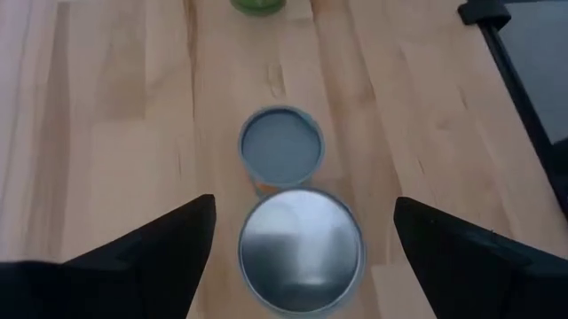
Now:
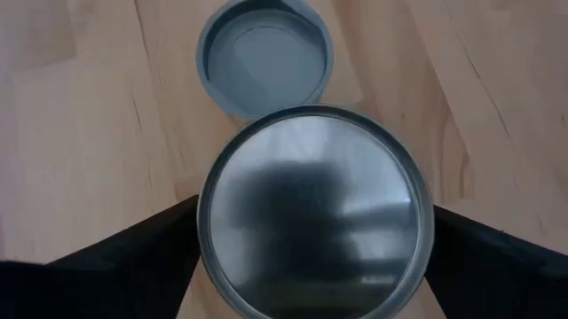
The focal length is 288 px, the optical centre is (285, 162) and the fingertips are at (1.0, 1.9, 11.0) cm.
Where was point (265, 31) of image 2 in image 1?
[283, 127]
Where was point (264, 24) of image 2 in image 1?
[283, 123]
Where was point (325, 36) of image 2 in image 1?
[320, 138]
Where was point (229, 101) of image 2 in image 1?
[253, 170]
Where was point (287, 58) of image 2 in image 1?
[294, 147]
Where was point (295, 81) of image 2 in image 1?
[298, 163]
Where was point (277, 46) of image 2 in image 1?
[289, 138]
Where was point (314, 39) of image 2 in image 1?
[313, 137]
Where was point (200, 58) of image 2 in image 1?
[240, 139]
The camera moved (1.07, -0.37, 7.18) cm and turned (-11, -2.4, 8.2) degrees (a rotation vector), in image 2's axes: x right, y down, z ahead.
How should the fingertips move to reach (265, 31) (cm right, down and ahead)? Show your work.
Match in image 1: (283, 127)
Lens distortion: small
Without the rotation = (283, 127) rotated by (11, 2.4, -8.2) degrees = (286, 69)
Shift in y = 69 − 31 = 38 px
Pixels from centre = 69 − 162 = -93 px
Depth = (focal length × move down − pixels from centre × move ahead) ÷ shift = (288 × (-0.37) − (-93) × 7.18) ÷ 38 = (-106.56 − (-667.74)) ÷ 38 = 561.18 ÷ 38 = 14.8 cm
Right of the camera = (x − centre x) × depth ÷ focal length = (265 − 285) × 14.8 ÷ 288 = -1.0 cm
Down from the camera = (y − centre y) × depth ÷ focal length = (31 − 162) × 14.8 ÷ 288 = -6.7 cm
From the fingertips = (right, down, depth) − fingertips = (-1.0, -6.7, 14.8) − (1.0, 1.9, 11.0) = (-2.0, -8.6, 3.8) cm
Between the fingers? no
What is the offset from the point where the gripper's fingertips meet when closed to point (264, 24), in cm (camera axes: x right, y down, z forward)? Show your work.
Match in image 1: (283, 123)
Lens distortion: small
Without the rotation = (283, 123) rotated by (11, 2.4, -8.2) degrees = (285, 64)
Shift in y = 64 − 24 = 40 px
Pixels from centre = 64 − 162 = -98 px
Depth = (focal length × move down − pixels from centre × move ahead) ÷ shift = (288 × (-0.37) − (-98) × 7.18) ÷ 40 = (-106.56 − (-703.64)) ÷ 40 = 597.08 ÷ 40 = 14.9 cm
Right of the camera = (x − centre x) × depth ÷ focal length = (264 − 285) × 14.9 ÷ 288 = -1.1 cm
Down from the camera = (y − centre y) × depth ÷ focal length = (24 − 162) × 14.9 ÷ 288 = -7.1 cm
From the fingertips = (right, down, depth) − fingertips = (-1.1, -7.1, 14.9) − (1.0, 1.9, 11.0) = (-2.1, -9.0, 3.9) cm
Between the fingers? no
